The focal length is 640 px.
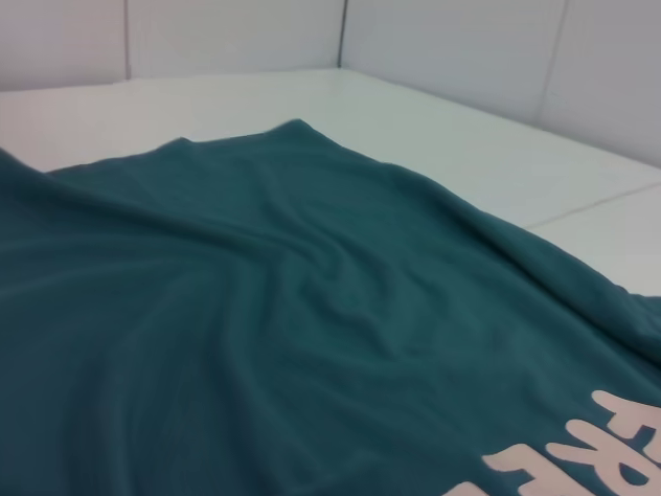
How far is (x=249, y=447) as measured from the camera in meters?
0.276

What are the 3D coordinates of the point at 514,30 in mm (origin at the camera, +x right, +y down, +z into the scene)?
(242, -286, 852)

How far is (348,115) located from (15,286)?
52.3cm

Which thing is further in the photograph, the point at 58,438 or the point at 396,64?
the point at 396,64

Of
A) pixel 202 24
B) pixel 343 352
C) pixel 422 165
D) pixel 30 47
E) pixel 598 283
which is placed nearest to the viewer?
pixel 343 352

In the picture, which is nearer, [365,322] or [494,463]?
[494,463]

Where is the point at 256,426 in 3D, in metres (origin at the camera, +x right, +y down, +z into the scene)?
(-0.033, 0.080, 0.286)

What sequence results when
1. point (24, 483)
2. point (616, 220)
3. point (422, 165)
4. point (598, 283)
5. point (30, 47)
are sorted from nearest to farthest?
point (24, 483), point (598, 283), point (616, 220), point (422, 165), point (30, 47)

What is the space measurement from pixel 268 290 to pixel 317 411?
112 millimetres

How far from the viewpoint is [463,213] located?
0.516 metres

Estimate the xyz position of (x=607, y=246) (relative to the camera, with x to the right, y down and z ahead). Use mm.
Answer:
(222, -1, 518)

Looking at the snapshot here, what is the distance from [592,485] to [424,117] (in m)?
0.629

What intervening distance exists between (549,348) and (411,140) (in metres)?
0.416

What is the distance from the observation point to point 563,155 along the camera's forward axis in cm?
74.6

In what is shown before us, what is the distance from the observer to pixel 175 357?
1.083ft

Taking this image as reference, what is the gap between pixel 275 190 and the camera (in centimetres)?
54.2

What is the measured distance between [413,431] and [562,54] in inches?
26.02

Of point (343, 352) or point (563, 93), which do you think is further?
point (563, 93)

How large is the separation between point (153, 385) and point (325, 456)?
9.3 centimetres

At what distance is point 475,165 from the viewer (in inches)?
26.77

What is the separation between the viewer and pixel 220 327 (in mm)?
355

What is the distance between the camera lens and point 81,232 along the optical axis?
443 mm

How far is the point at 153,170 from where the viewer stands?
558 millimetres
